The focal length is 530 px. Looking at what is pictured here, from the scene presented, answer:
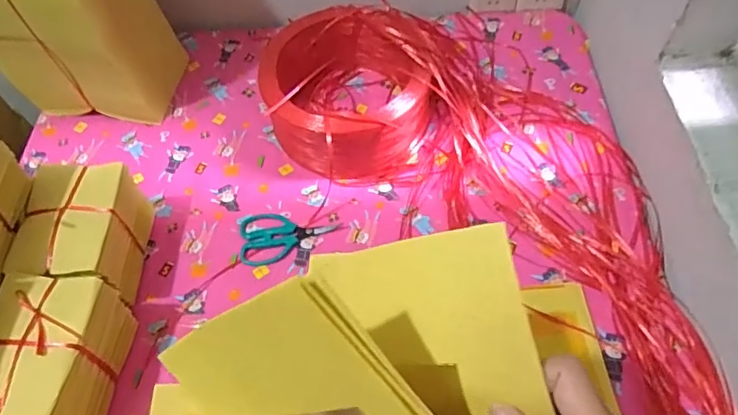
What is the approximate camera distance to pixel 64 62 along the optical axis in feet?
2.641

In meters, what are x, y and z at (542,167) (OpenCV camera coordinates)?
(0.266, -0.062, 0.819)

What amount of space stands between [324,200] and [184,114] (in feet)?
1.033

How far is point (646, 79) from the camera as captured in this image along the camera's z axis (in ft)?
2.576

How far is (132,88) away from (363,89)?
1.257 ft

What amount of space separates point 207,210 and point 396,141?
0.309 m

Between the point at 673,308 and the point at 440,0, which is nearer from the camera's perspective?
the point at 673,308

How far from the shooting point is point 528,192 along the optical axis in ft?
2.620

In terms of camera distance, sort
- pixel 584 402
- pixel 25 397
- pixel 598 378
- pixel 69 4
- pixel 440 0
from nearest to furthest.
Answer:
1. pixel 584 402
2. pixel 25 397
3. pixel 598 378
4. pixel 69 4
5. pixel 440 0

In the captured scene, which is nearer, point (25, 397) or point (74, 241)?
point (25, 397)

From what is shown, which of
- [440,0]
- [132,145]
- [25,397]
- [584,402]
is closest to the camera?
[584,402]

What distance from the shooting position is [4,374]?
0.558 meters

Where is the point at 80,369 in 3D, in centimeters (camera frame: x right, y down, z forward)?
(-32.0, 18.0, 58.2)

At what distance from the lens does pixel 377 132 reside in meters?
0.752

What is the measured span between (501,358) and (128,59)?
75.1 centimetres

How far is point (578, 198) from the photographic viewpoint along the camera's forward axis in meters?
0.795

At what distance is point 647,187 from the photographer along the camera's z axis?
2.571ft

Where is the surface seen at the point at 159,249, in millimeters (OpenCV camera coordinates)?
(-311, 62, 781)

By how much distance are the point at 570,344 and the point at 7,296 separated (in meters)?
0.670

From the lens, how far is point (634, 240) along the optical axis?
74.8 cm

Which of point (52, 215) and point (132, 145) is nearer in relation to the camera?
point (52, 215)

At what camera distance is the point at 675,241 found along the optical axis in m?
0.723

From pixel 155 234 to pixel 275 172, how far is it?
8.09 inches
